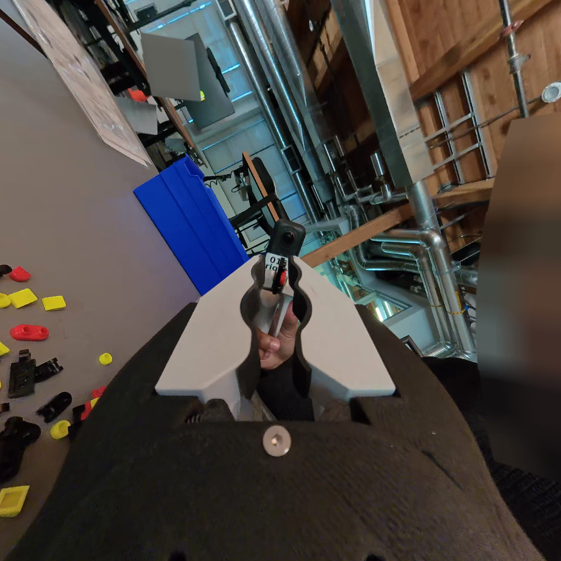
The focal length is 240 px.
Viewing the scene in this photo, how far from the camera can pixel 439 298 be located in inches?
109.41

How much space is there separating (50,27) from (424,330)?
12.351 ft

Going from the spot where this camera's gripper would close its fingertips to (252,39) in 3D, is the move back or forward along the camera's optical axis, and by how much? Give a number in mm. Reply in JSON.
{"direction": "forward", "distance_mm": 4619}

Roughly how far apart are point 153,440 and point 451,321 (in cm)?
335.6

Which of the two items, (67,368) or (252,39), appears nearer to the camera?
(67,368)

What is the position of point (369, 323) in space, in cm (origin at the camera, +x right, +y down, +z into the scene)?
(3.2, 1.5, 8.6)

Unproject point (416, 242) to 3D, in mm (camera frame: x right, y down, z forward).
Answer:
(1542, -426, 2668)

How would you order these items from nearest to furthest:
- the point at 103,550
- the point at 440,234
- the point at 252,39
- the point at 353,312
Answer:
the point at 103,550 < the point at 353,312 < the point at 440,234 < the point at 252,39

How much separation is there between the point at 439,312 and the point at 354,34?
3.06m

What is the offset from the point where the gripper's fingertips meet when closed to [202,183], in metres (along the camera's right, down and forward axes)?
(-0.123, -0.138, 0.218)

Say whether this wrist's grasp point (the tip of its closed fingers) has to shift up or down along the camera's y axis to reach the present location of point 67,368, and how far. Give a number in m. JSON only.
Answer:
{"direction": "down", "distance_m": 0.066}

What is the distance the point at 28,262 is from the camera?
5.80 inches

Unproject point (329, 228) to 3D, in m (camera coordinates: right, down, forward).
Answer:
(1.020, -1.081, 4.936)

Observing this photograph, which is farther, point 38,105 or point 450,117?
point 450,117

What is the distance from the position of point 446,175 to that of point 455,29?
1363 millimetres

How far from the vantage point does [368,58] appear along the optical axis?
7.335 feet

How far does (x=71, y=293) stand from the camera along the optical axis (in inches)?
6.55

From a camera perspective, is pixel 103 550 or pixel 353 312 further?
pixel 353 312

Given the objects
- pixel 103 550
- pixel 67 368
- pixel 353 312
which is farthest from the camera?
pixel 67 368

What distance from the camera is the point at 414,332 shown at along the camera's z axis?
10.358 ft

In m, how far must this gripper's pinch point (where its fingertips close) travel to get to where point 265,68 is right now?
6.46

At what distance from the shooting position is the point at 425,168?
97.57 inches

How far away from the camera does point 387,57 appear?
7.239ft

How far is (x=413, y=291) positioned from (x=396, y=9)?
331.9 centimetres

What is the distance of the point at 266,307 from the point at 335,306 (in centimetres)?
20.9

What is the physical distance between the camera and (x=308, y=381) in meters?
0.07

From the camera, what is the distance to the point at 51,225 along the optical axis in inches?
7.06
